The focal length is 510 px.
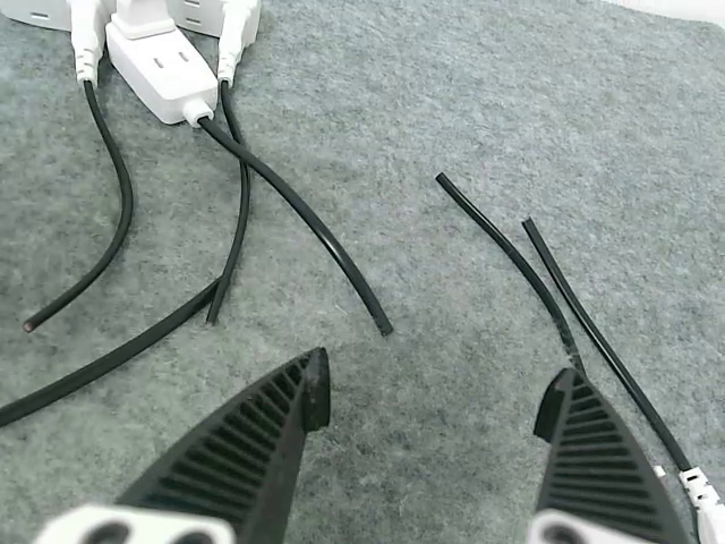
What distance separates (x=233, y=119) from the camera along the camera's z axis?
22.5 centimetres

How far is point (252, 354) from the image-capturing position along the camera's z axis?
0.183 m

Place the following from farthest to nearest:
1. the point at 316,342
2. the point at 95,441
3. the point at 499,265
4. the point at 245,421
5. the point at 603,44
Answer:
1. the point at 603,44
2. the point at 499,265
3. the point at 316,342
4. the point at 95,441
5. the point at 245,421

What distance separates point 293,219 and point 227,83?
0.070 metres

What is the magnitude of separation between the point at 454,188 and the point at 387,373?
99 mm

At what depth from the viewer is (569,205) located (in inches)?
10.38

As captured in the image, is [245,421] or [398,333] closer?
[245,421]

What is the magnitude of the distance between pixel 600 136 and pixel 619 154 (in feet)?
0.048

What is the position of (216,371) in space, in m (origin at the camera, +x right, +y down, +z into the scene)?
(-0.048, 0.035, 0.177)

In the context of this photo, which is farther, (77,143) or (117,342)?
(77,143)

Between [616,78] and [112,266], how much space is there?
314 millimetres

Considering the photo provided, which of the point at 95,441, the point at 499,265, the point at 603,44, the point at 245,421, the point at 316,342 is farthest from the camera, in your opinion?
the point at 603,44

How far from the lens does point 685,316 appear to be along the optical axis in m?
0.248

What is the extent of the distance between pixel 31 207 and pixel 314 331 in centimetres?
11.2

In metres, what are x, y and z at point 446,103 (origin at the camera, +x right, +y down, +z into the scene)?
(0.048, -0.088, 0.275)

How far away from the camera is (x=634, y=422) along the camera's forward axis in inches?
8.39

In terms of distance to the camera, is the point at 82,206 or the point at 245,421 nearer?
the point at 245,421

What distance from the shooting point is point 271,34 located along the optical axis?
26.5 cm

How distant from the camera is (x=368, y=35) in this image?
28.5 cm

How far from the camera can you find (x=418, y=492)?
0.176m

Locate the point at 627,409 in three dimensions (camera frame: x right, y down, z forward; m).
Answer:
(0.112, 0.059, 0.215)

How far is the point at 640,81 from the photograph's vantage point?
1.097ft

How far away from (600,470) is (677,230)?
23.4cm
